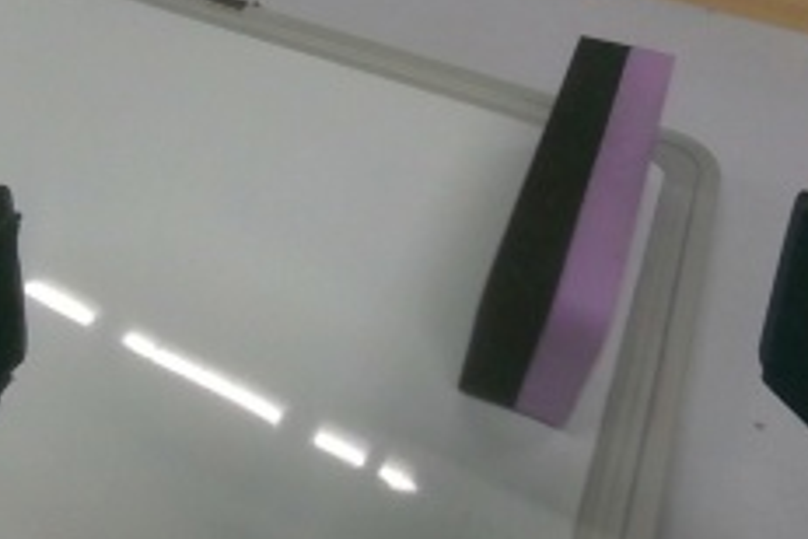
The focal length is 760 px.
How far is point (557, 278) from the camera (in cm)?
16.9
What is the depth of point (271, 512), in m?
0.182
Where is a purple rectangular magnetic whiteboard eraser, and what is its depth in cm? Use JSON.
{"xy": [547, 302], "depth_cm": 16.6}
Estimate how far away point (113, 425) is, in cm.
19.7
